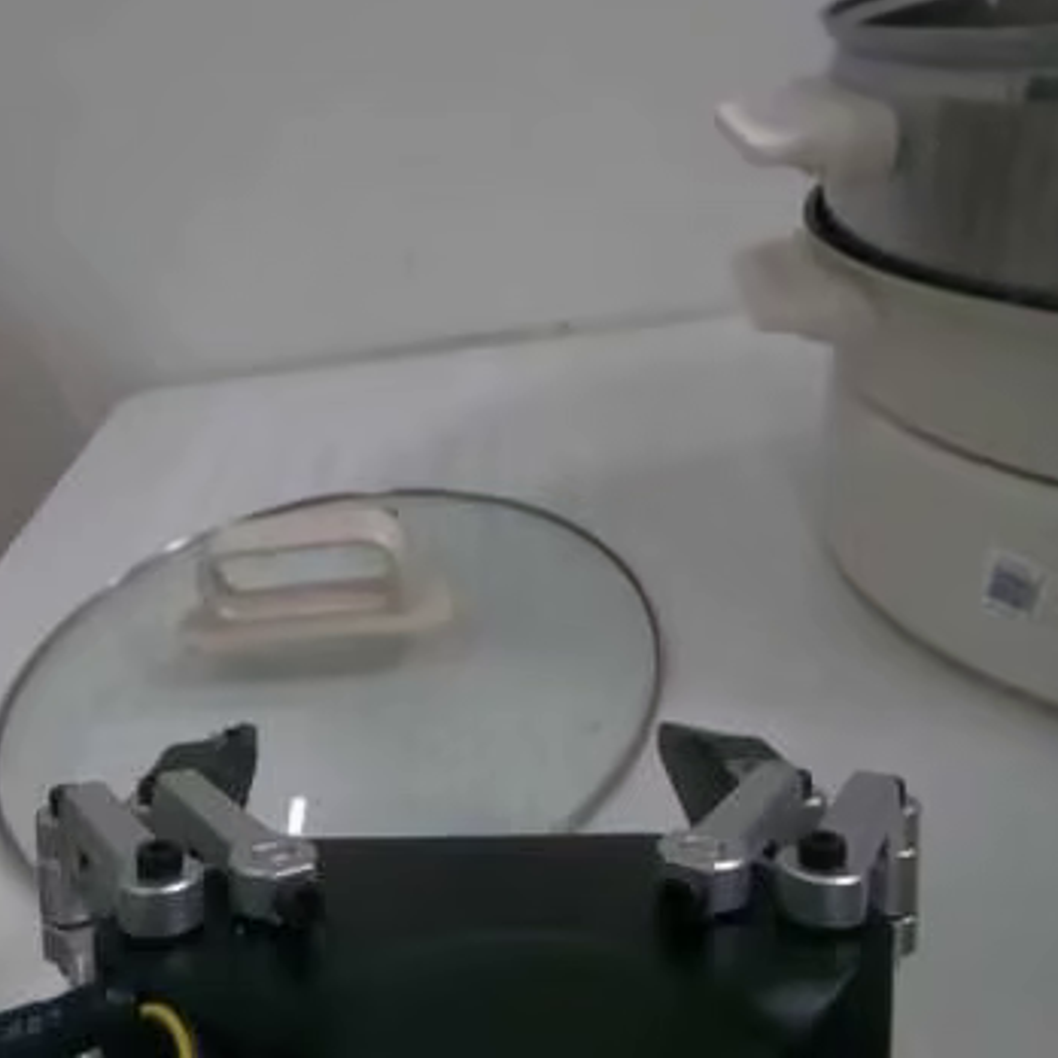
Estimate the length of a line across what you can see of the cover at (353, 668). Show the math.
Real span ≈ 29.0 cm
Edges: (6, 690), (662, 649)
Span in the image = √((662 - 6)² + (690 - 649)²) = 657 px
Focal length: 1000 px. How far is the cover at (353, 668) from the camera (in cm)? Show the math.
Distance from the camera = focal length · real span / span in the image = 1000 · 29.0 / 657 = 44.1 cm
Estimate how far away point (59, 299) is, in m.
0.742
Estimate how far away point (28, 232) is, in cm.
71.9
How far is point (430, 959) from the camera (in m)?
0.139
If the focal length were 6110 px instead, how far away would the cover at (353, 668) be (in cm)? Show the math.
Distance from the camera = focal length · real span / span in the image = 6110 · 29.0 / 657 = 269.7 cm
